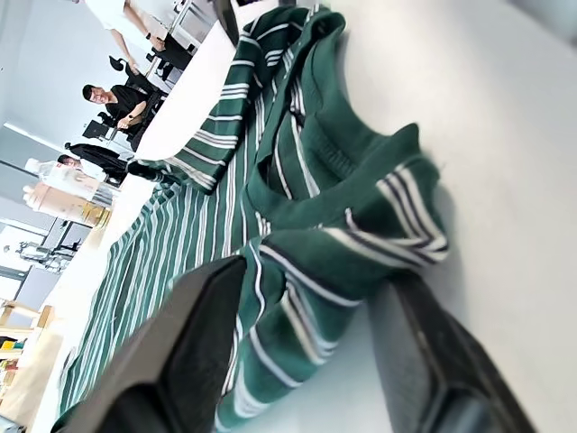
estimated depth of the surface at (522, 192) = 0.08 meters
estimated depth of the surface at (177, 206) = 0.29 meters
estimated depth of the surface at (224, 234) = 0.19 meters
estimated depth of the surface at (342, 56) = 0.18 meters
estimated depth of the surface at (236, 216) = 0.19 meters
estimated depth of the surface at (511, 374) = 0.07 meters
